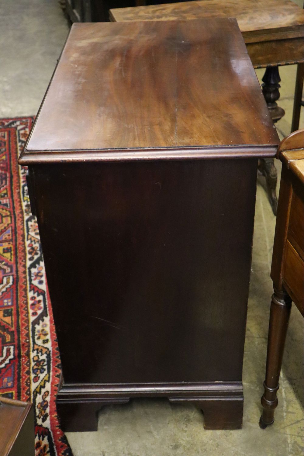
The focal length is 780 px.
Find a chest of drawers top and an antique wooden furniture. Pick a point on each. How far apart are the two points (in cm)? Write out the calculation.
Chest of drawers top: pixel (152, 94), depth ≈ 194.5 cm
Antique wooden furniture: pixel (150, 213), depth ≈ 183.0 cm
Offset across the image ≈ 29.7 cm
Depth offset = 194.5 - 183.0 = 11.5 cm
Total distance = √(offset across the image² + depth offset²) = √(29.7² + 11.5²) = 31.8 cm
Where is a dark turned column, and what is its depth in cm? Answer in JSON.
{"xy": [276, 115], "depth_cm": 293.3}
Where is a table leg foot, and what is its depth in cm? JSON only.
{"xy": [274, 354], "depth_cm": 202.4}
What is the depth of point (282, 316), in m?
1.964
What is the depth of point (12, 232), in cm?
298.8
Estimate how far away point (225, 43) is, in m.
2.211
